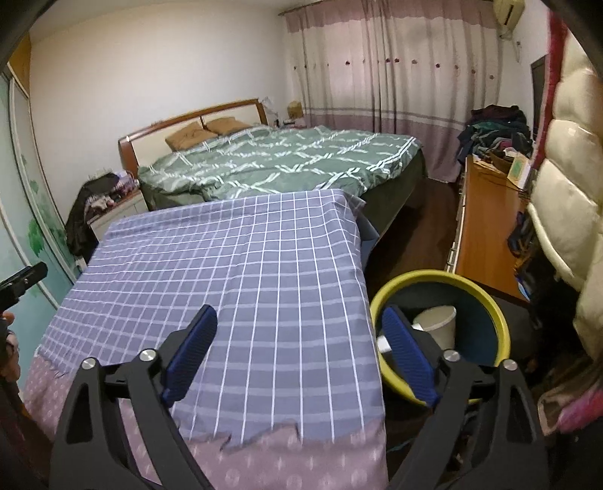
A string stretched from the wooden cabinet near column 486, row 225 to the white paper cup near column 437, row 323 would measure 59 cm.
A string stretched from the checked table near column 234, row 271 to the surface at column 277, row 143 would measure 178 cm.
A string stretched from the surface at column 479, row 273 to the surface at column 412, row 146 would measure 145 cm.
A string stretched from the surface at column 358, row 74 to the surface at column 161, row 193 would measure 265 cm.
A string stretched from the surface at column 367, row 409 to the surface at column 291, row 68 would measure 382 cm.
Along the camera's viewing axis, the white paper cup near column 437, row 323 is 33 cm out.
